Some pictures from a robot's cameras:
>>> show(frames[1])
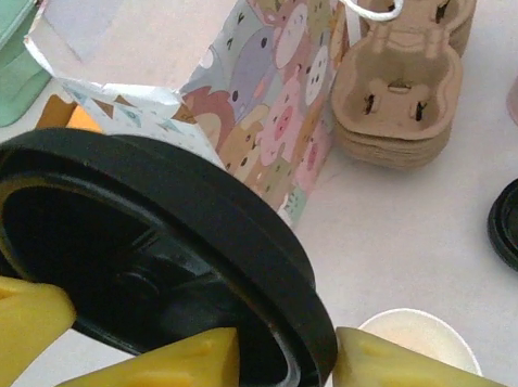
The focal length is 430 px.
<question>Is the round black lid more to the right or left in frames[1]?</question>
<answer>left</answer>
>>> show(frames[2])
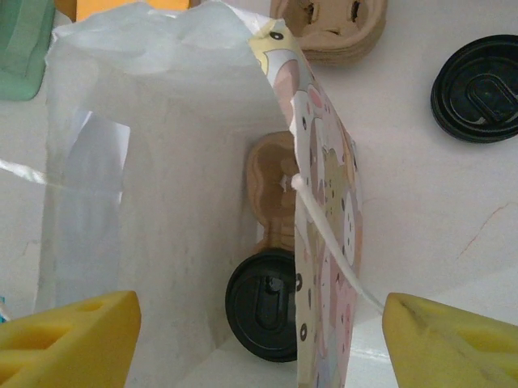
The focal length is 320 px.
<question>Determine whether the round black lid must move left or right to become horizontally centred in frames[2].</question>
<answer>left</answer>
